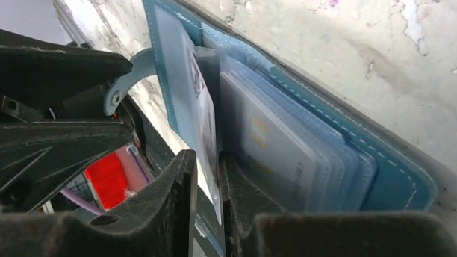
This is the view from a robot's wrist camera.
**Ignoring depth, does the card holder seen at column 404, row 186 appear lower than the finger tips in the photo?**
yes

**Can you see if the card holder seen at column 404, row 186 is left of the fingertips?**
no

